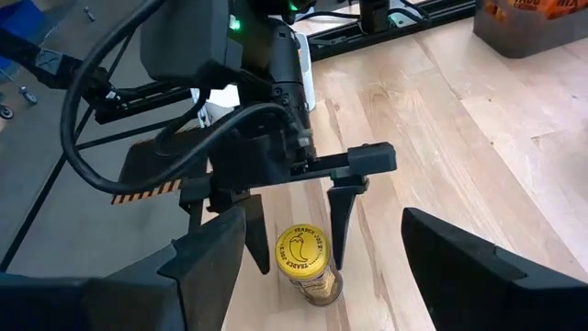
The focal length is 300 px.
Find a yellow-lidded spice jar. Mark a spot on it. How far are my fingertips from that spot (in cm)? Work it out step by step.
Where the fingertips would meet: at (323, 217), depth ≈ 10.9 cm
Yellow-lidded spice jar: at (303, 249), depth ≈ 25.7 cm
Forward = object depth - fingertip depth = 25.7 - 10.9 = 14.8 cm
Right of the fingertips ≈ -0.3 cm
Down from the fingertips ≈ 5.3 cm
Straight-line distance = sqrt(forward^2 + right^2 + down^2) = sqrt(14.8^2 + (-0.3)^2 + 5.3^2) = 15.7 cm
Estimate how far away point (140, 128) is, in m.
2.09
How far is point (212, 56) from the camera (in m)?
0.16
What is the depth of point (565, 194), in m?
0.33
